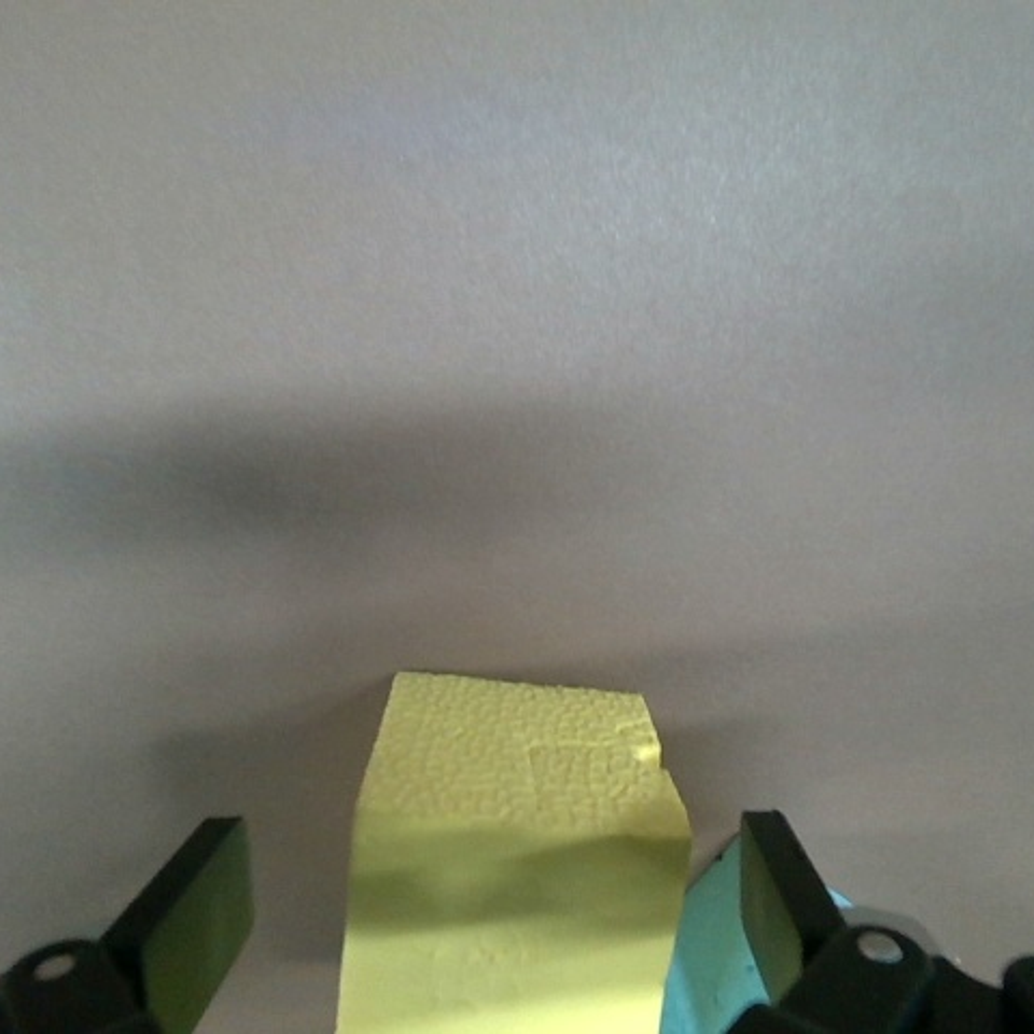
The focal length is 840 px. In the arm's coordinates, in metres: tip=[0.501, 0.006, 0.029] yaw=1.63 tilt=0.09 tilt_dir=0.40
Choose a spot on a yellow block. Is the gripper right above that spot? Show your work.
Yellow block: pixel (518, 851)
Spot straight below the gripper: (497, 823)
Gap right in the image ≈ 0.005 m
Gap up in the image ≈ 0.011 m (measured in the arm's xy plane; from this camera angle, the point appears below the landing spot)
Image right, in the arm's axes = (cos(yaw), sin(yaw)) = (cos(1.63), sin(1.63)) = (-0.059, 0.998)
Image up, in the arm's axes = (-sin(yaw), cos(yaw)) = (-0.998, -0.059)
Move = gap right * image right + gap up * image up = 0.005 * (-0.059, 0.998) + 0.011 * (-0.998, -0.059) = (-0.011, 0.004) m
Goal = tip + move = (0.501, 0.006) + (-0.011, 0.004) = (0.490, 0.010) m
Distance to move = sqrt((-0.011)^2 + 0.004^2) = 0.012 m
Lined up (within 0.02 m)? 0.012 < 0.02, so yes
